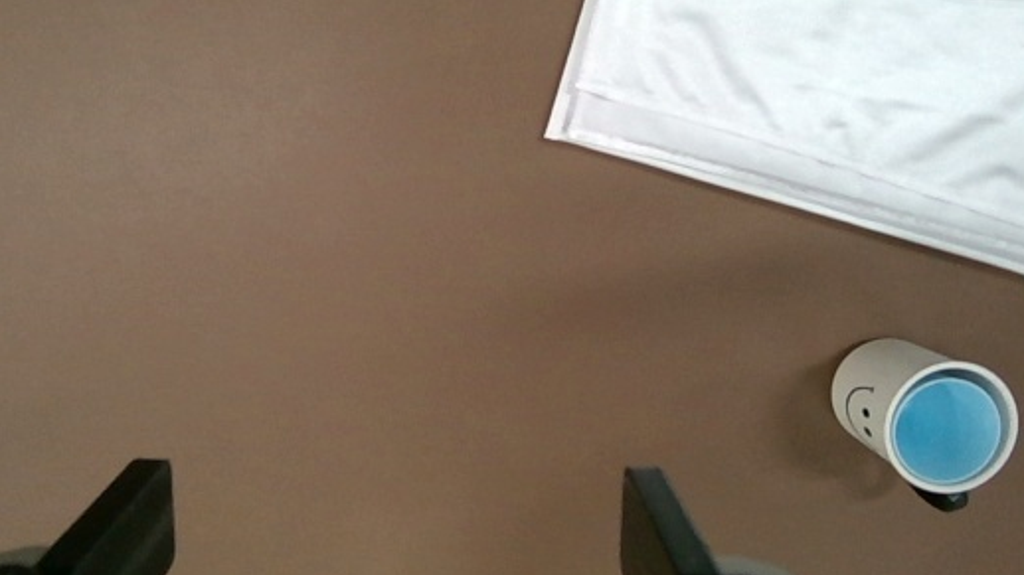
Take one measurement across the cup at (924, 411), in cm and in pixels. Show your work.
Physical size ≈ 9.1 cm
Opposite edges: (903, 477), (942, 355)
Size in pixels = √((942 - 903)² + (477 - 355)²) = 128 px
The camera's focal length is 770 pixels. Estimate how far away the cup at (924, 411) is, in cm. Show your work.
Distance from the camera = focal length · physical size / size in pixels = 770 · 9.1 / 128 = 54.7 cm
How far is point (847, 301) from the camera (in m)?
0.610
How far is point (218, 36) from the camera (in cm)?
58.8
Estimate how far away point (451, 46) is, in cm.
59.0
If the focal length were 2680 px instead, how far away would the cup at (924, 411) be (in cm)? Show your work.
Distance from the camera = focal length · physical size / size in pixels = 2680 · 9.1 / 128 = 190.5 cm
